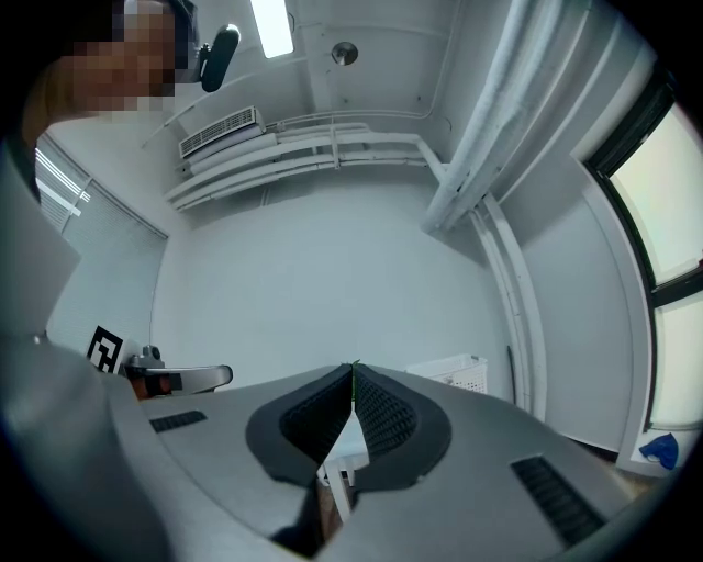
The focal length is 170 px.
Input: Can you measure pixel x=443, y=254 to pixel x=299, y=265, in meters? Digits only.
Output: 1.275
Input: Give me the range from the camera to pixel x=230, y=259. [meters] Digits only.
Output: 1.427
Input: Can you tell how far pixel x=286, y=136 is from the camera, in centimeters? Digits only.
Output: 123.5
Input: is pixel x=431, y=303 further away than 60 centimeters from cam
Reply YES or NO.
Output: YES
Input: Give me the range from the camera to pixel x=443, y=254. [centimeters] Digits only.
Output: 138.1
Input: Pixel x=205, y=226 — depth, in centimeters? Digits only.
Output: 160.7
